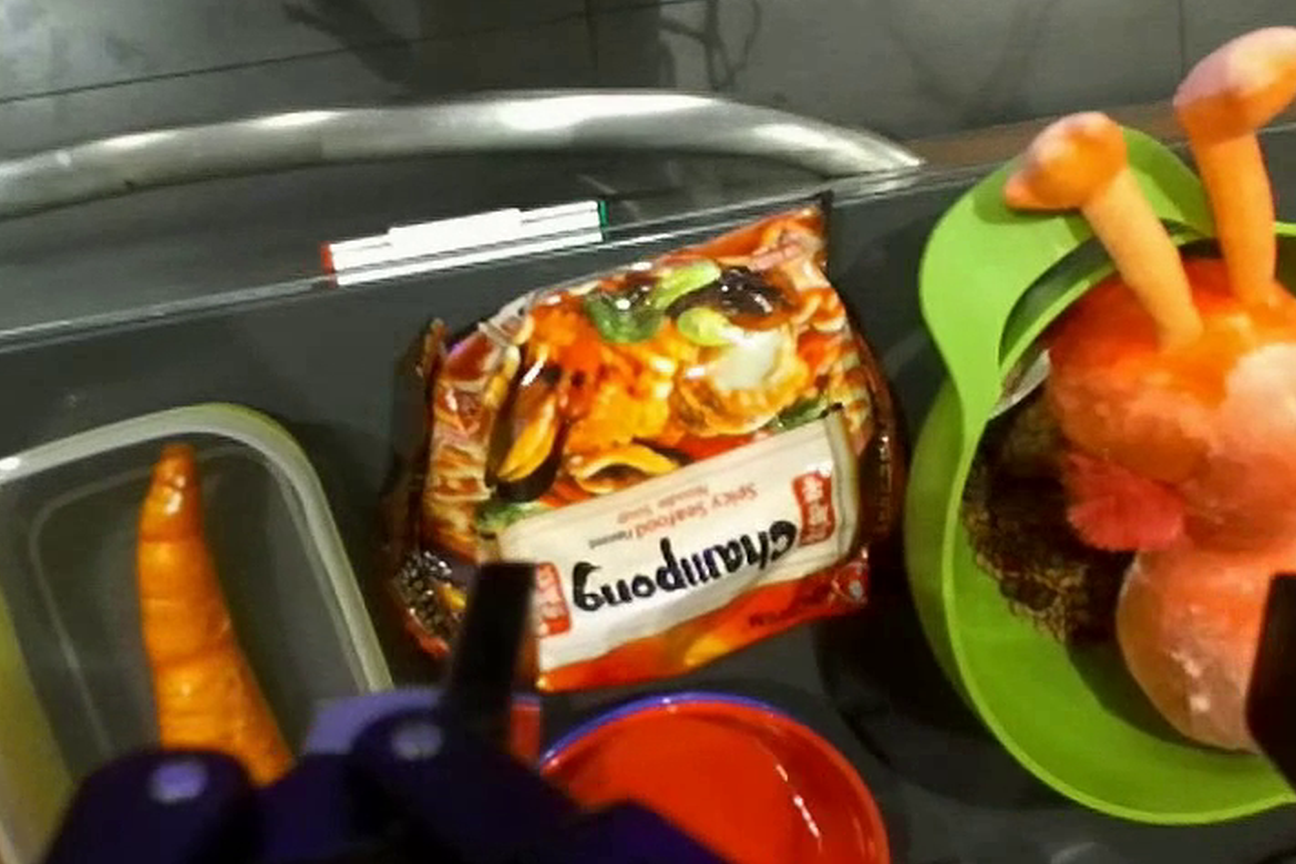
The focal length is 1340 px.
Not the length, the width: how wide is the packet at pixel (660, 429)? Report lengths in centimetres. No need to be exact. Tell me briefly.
Edge to edge, the packet at pixel (660, 429) spans 17 cm.
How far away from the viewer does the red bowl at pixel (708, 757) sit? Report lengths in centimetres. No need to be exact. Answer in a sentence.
Relative to the camera, the red bowl at pixel (708, 757) sits at a depth of 46 cm.
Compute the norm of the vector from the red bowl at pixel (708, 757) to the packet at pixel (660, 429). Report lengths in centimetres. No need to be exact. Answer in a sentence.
The red bowl at pixel (708, 757) and the packet at pixel (660, 429) are 12 cm apart.
